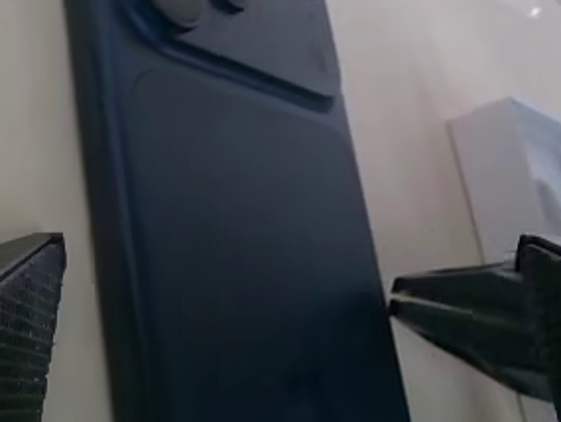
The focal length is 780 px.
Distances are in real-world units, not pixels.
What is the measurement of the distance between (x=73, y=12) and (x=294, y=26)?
60mm

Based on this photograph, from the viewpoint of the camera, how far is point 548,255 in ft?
0.32

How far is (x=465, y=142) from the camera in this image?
0.843 ft

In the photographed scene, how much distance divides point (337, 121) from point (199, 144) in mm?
54

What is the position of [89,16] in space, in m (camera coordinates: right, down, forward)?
(-0.030, -0.031, 0.120)

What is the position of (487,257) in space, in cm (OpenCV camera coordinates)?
(6.4, 1.4, 25.0)

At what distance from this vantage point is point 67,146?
0.12 m

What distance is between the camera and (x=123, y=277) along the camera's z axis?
0.363 ft

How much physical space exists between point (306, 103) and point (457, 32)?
147mm

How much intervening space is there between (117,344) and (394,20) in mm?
169

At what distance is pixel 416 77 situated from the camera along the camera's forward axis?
0.25 metres

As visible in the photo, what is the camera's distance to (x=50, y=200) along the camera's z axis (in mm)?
110

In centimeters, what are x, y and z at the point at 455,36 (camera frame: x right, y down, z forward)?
(6.5, -6.5, 29.2)

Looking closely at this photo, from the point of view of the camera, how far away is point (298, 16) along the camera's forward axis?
0.17m

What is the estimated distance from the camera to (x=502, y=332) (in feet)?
0.53

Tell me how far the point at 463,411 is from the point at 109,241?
12.5 centimetres

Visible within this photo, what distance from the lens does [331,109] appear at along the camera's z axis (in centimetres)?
17.6
